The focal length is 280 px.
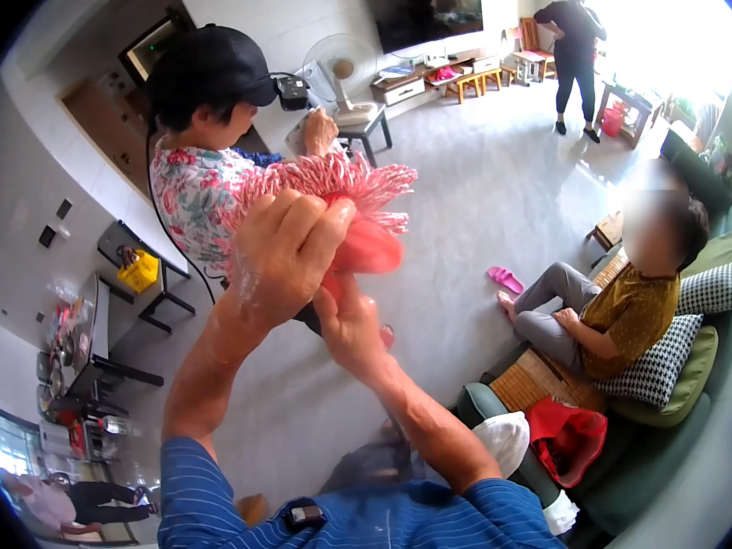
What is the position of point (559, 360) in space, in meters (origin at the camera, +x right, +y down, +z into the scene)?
(0.698, 0.315, 0.813)

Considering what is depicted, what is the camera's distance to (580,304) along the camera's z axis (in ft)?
2.930

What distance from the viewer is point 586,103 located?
1372 mm

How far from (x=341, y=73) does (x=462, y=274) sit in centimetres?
138.3

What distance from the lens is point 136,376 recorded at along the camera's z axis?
2089mm

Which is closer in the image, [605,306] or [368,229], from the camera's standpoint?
[368,229]

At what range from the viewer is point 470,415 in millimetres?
672

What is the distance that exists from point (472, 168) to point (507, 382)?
1536mm

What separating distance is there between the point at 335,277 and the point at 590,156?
2509mm

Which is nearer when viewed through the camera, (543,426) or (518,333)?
(543,426)

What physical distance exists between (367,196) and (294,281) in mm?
108

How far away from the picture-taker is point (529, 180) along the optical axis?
1661 mm

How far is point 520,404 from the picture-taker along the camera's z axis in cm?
81.7

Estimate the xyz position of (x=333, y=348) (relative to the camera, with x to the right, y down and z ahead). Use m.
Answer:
(-0.038, 0.083, 0.311)

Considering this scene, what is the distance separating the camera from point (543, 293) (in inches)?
42.68

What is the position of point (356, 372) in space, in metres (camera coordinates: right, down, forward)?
(-0.011, 0.114, 0.315)

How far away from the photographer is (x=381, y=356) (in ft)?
1.056

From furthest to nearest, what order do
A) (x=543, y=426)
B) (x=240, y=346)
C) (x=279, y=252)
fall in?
(x=543, y=426), (x=240, y=346), (x=279, y=252)

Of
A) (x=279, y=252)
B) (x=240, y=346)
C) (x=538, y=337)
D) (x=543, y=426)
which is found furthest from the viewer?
(x=538, y=337)

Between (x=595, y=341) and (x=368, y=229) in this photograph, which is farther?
(x=595, y=341)

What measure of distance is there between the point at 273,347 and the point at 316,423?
46.7 cm

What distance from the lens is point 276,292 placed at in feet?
0.617

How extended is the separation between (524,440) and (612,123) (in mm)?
2677
